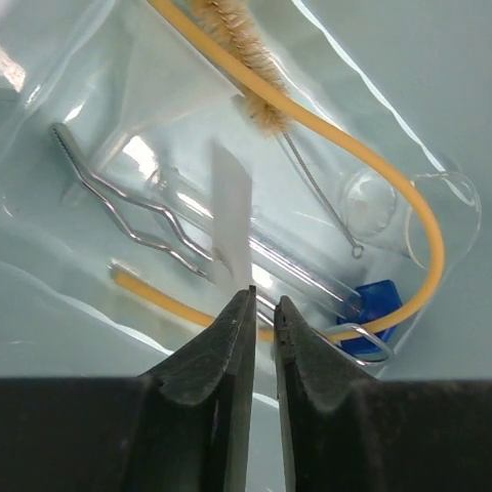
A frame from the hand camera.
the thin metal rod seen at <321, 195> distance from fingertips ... 15 cm
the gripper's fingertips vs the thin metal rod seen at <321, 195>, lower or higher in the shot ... lower
